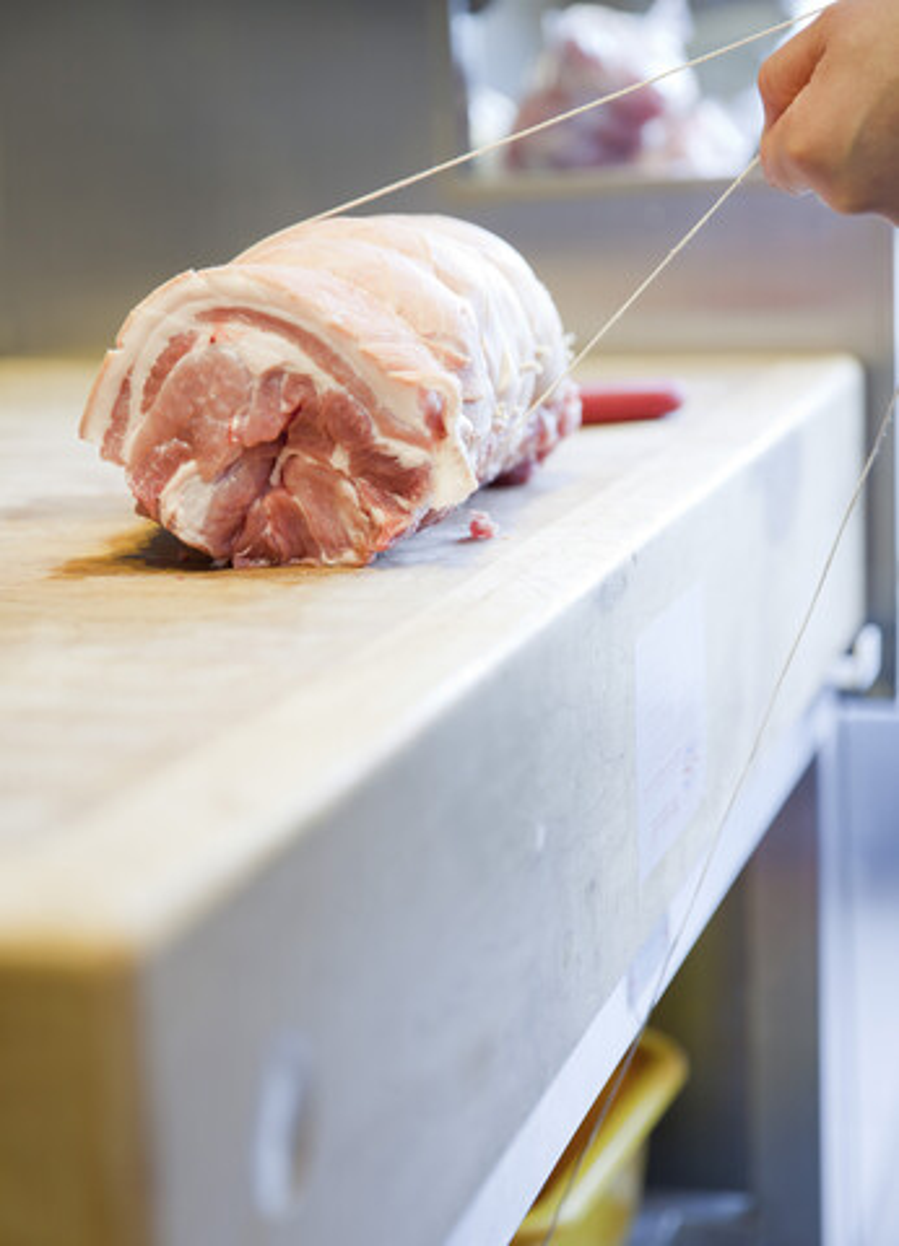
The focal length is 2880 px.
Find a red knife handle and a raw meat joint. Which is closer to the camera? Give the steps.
Red knife handle: pixel (627, 401), depth ≈ 177.0 cm
Raw meat joint: pixel (331, 388), depth ≈ 130.4 cm
Compare the depths: 130.4 < 177.0
Closer to the camera: raw meat joint
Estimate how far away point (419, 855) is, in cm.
103.1
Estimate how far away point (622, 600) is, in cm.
128.4
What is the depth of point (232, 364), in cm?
130.5
